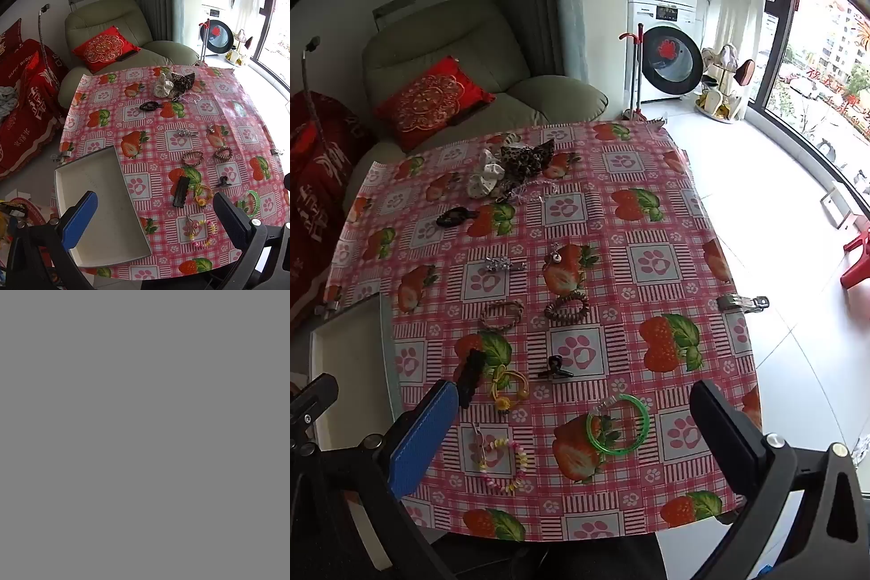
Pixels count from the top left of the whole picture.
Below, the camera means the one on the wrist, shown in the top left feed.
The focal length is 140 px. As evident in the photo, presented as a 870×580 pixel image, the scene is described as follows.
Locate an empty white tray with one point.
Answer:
[100, 200]

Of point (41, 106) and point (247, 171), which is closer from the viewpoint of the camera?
point (247, 171)

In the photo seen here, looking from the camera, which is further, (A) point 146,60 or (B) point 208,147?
(A) point 146,60

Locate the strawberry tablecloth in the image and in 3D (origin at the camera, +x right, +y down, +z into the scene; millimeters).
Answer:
(148, 124), at (12, -62, 421)

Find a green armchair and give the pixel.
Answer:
[132,31]

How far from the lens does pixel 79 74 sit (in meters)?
0.781

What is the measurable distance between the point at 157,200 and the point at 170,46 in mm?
1018

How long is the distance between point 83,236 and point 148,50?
1.210 metres

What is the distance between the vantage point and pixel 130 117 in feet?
1.454

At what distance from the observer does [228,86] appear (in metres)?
0.489

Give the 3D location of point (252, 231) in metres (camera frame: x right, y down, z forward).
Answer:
(0.062, 0.050, 0.049)

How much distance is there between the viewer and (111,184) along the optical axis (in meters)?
0.338

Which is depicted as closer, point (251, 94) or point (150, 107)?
point (150, 107)

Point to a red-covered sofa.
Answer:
(17, 111)

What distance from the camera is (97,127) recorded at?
0.441m

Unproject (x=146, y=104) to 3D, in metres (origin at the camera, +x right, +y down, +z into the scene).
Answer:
(0.005, -0.136, 0.452)

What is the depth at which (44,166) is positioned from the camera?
39.00 inches

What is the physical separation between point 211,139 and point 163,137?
0.143m

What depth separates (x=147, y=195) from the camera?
0.321m

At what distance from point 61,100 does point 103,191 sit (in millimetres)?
659

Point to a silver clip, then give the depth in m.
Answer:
(186, 132), 0.386 m

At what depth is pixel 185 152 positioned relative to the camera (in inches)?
14.36
